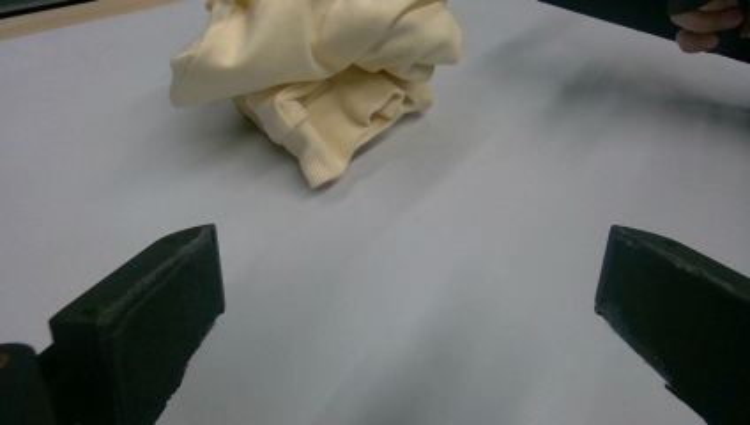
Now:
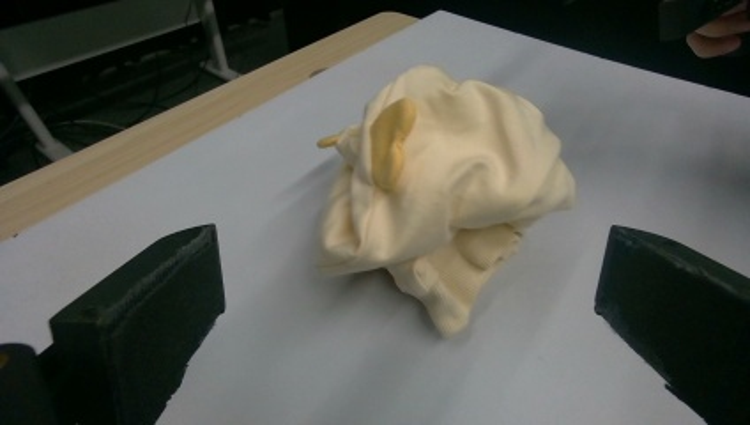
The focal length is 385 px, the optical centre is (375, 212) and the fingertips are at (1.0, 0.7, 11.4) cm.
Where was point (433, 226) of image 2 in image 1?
[290, 38]
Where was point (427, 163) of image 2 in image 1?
out of view
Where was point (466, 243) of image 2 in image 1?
[346, 96]
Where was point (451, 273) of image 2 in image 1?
[328, 126]
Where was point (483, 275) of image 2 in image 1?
[364, 131]
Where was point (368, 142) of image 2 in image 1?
out of view
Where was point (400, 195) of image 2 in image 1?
[254, 5]
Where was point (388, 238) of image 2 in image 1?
[238, 46]
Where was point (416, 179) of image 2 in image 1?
out of view
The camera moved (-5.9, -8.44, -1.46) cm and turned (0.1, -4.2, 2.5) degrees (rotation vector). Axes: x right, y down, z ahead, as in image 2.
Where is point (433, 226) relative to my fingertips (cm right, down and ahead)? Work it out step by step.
Match in image 1: (290, 38)
Lens distortion: small
Corrected for the turn = (290, 38) rotated by (-0.1, 4.2, -2.5) degrees = (312, 44)
Disparity in y = 44 - 226 = -182 px
Pixels from centre = 44 - 212 = -168 px
Depth = (focal length × move down - pixels from centre × move ahead) / disparity = (385 × (-8.44) - (-168) × (-1.46)) / (-182) = (-3249.4 - 245.28) / (-182) = -3494.68 / (-182) = 19.2 cm
Right of the camera = (x - centre x) × depth / focal length = (433 - 375) × 19.2 / 385 = 2.9 cm
Down from the camera = (y - centre y) × depth / focal length = (226 - 212) × 19.2 / 385 = 0.7 cm
From the fingertips = (right, down, depth) - fingertips = (2.9, 0.7, 19.2) - (1.0, 0.7, 11.4) = (1.9, 0.0, 7.8) cm
Between the fingers? no
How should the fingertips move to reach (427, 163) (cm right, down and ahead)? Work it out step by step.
Match in image 1: out of view, so can't triangulate
Estimated depth ≈ 19.7 cm
Right of the camera = (x - centre x) × depth / focal length = (427 - 375) × 19.7 / 385 = 2.7 cm
Down from the camera = (y - centre y) × depth / focal length = (163 - 212) × 19.7 / 385 = -2.5 cm
From the fingertips = (right, down, depth) - fingertips = (2.7, -2.5, 19.7) - (1.0, 0.7, 11.4) = (1.7, -3.2, 8.3) cm
Between the fingers? no
